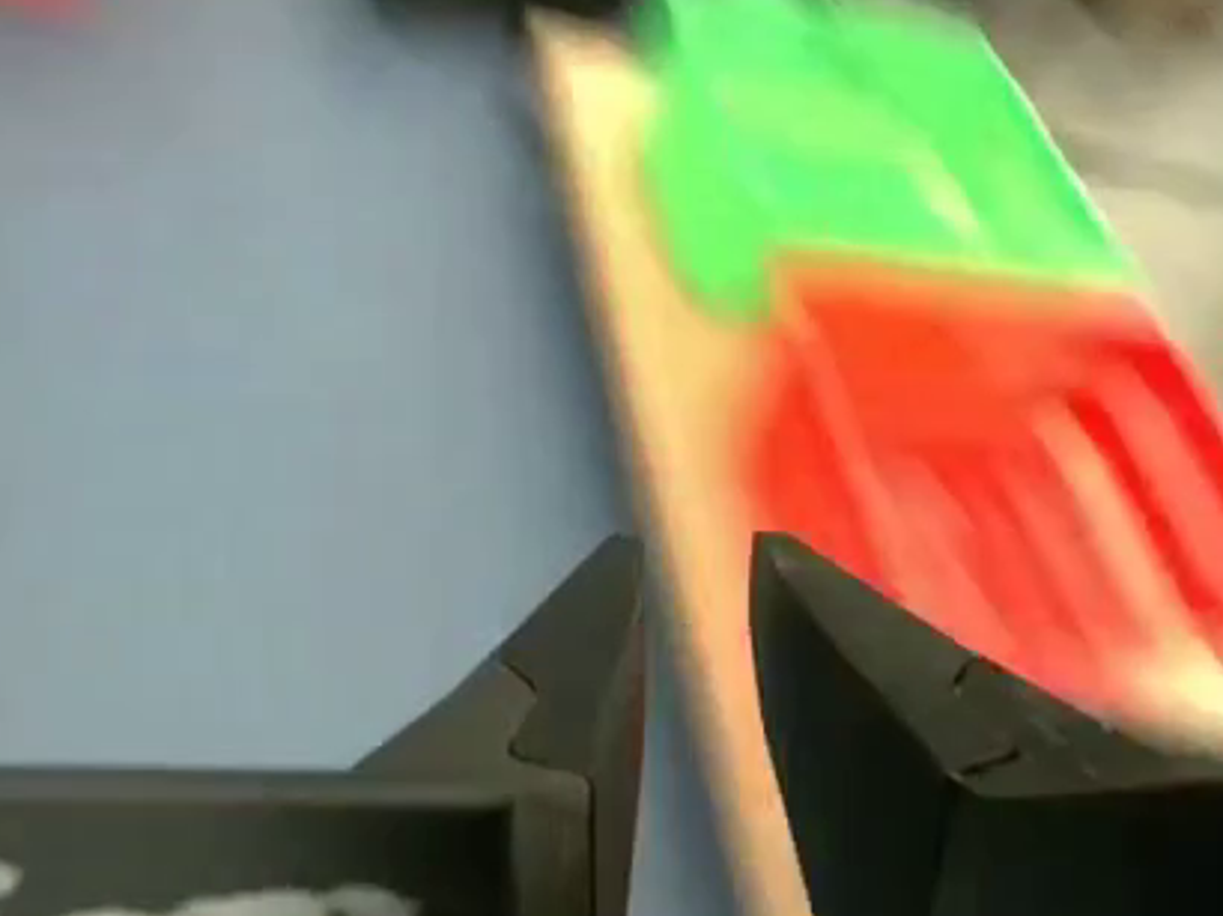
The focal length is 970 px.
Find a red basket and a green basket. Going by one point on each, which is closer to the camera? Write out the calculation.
Red basket: at (997, 458), depth ≈ 31.4 cm
Green basket: at (851, 141), depth ≈ 37.5 cm
Depths: 31.4 < 37.5
Answer: red basket
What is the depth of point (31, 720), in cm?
21.9
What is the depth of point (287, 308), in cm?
31.3
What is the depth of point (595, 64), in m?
0.382
